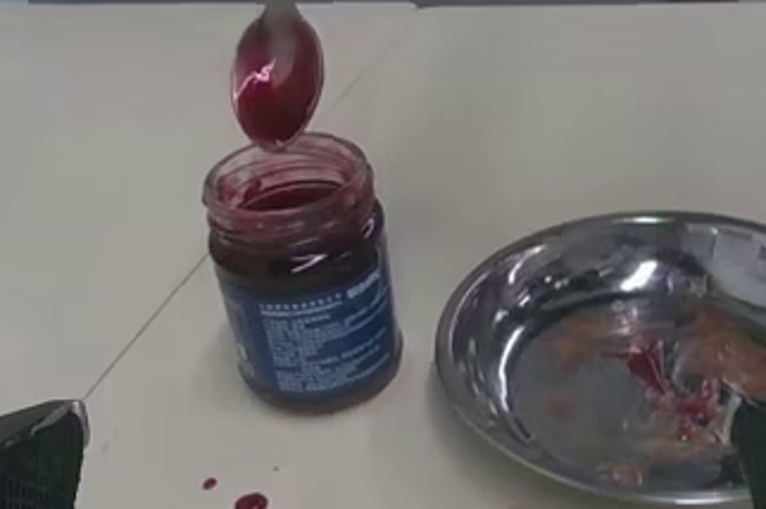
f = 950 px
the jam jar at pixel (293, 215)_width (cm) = 5.2
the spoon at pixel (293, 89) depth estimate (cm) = 27.8
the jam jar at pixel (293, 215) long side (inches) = 3.4
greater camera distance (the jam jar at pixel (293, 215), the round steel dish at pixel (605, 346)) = round steel dish
